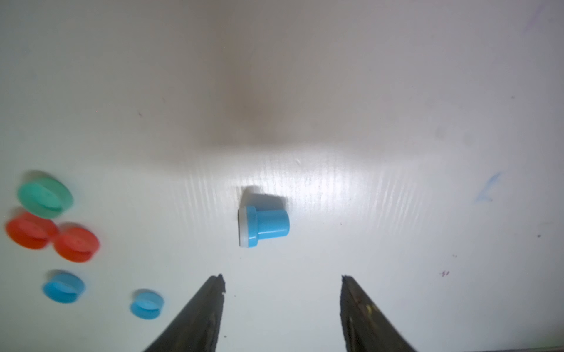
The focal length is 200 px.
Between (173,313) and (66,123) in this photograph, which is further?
(173,313)

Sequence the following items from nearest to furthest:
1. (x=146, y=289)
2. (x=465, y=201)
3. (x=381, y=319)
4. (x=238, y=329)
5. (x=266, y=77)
(x=381, y=319)
(x=266, y=77)
(x=465, y=201)
(x=146, y=289)
(x=238, y=329)

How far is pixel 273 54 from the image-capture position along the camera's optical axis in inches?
4.10

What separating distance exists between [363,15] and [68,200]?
0.210m

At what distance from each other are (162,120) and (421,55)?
15.0cm

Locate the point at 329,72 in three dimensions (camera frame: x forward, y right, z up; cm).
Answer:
(10.9, 2.7, 5.3)

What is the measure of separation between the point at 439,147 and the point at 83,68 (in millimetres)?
213

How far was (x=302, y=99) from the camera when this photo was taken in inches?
4.49

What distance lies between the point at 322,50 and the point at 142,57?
0.095 meters

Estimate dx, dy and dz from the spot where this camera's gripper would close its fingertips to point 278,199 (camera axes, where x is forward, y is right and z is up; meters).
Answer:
(0.046, -0.002, 0.034)

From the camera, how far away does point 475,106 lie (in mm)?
119

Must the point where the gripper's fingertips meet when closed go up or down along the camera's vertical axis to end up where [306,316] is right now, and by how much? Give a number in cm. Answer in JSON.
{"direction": "down", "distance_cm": 8.4}

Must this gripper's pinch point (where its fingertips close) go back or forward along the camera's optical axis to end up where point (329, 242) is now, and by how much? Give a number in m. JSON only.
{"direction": "forward", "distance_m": 0.065}

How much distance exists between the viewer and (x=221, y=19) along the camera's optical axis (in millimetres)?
97

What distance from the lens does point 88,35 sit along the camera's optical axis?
9.8 cm

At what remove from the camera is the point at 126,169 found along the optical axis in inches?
5.03

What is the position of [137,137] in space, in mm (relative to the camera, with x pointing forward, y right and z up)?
(119, -87, 22)

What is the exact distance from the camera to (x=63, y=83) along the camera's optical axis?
0.106 meters

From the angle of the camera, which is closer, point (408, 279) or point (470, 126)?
point (470, 126)

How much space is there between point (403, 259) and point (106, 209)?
238mm

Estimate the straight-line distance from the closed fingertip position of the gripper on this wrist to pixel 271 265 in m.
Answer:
0.077

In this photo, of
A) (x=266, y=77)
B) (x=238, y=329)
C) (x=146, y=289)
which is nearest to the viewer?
(x=266, y=77)

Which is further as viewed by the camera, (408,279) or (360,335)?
(408,279)

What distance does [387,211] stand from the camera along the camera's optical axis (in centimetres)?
14.9

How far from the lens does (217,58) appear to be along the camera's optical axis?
104 mm

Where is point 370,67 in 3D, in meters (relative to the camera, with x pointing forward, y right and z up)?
(0.108, 0.049, 0.056)

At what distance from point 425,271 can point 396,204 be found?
0.273 ft
